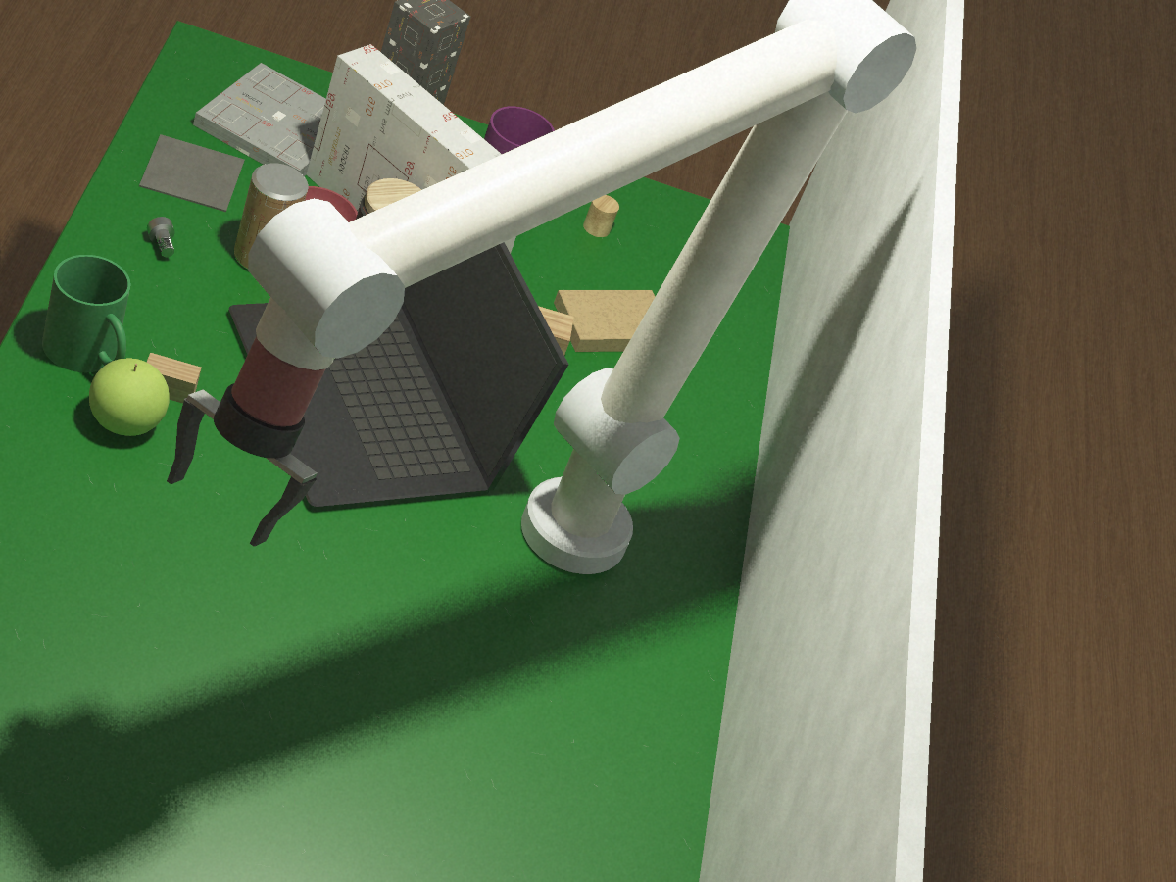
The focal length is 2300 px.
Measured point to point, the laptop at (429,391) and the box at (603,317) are 28 cm apart.
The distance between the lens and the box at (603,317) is 282 cm.
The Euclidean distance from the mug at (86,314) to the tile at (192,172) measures 40 cm.
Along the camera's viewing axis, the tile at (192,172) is 282 cm out.
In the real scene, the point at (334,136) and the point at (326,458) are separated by 49 cm, point to point.
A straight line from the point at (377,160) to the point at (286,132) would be 18 cm long.
